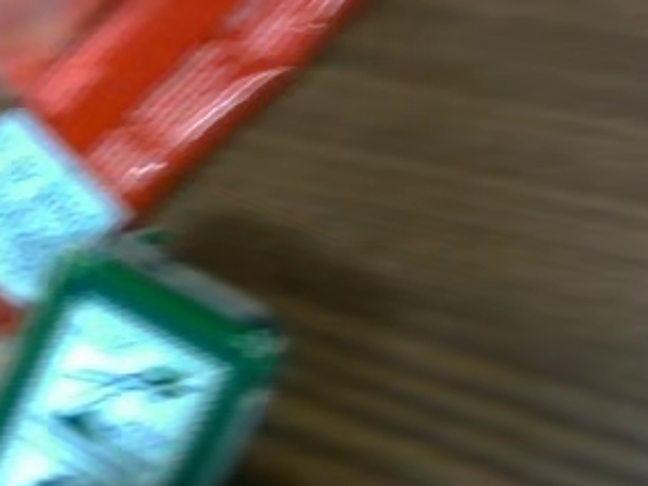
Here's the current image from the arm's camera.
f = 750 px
Input: Estimate the camera's range to the surface at (140, 53). I need it in m.
Output: about 0.122m
Input: What is the distance between the camera and the surface at (200, 324)? I need it in m.
Output: about 0.096m
Input: Along the viewing direction, how far away is the surface at (614, 271)? I need it in m.
Output: about 0.126m
